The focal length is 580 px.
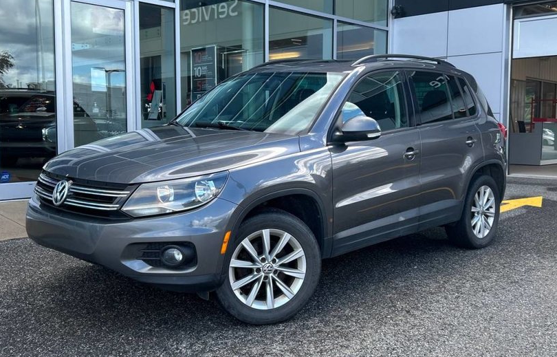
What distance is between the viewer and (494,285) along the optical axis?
4.48 meters

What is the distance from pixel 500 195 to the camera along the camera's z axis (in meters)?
5.77

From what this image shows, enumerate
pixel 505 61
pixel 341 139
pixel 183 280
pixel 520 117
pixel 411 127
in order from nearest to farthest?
1. pixel 183 280
2. pixel 341 139
3. pixel 411 127
4. pixel 505 61
5. pixel 520 117

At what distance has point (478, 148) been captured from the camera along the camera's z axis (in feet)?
17.4

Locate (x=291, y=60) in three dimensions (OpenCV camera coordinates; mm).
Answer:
(110, -1010, 5000)

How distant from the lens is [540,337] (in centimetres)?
347

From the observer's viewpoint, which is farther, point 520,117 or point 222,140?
point 520,117

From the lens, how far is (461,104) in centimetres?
539

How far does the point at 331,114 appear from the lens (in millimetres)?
4027

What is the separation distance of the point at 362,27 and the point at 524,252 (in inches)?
371

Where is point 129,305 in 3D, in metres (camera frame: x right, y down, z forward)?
(-1.01, 0.86, 3.95)

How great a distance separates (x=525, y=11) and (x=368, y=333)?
37.6 feet

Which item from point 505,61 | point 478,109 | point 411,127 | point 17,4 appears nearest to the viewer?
point 411,127

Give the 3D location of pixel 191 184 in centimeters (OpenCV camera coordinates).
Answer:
(-49, 4, 327)

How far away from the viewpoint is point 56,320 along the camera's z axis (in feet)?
12.1

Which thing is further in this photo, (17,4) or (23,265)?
(17,4)

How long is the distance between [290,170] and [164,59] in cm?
666

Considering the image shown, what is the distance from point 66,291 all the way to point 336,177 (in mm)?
2133

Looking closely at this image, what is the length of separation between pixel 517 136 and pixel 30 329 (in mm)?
15653

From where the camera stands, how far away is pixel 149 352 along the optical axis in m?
3.24

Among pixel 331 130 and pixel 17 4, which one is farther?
pixel 17 4

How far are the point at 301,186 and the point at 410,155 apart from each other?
1.23 m

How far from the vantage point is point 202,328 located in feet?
11.7
